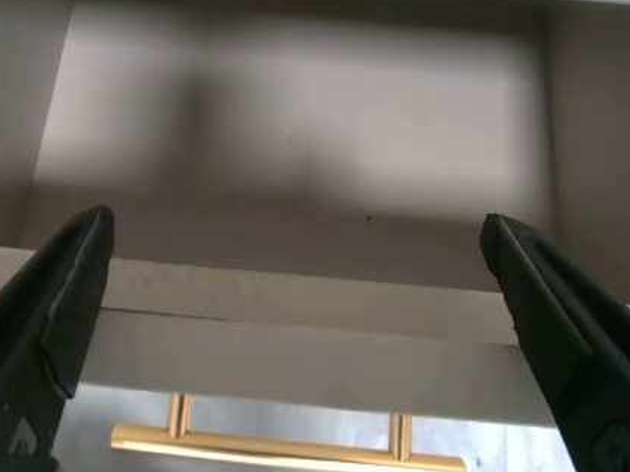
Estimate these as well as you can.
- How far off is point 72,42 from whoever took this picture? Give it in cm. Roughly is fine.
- 32 cm
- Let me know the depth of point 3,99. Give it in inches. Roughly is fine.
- 9 in
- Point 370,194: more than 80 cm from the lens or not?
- No
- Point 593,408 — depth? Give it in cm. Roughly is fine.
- 9 cm
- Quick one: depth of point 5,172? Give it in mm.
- 248 mm
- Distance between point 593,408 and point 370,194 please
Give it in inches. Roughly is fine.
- 10 in
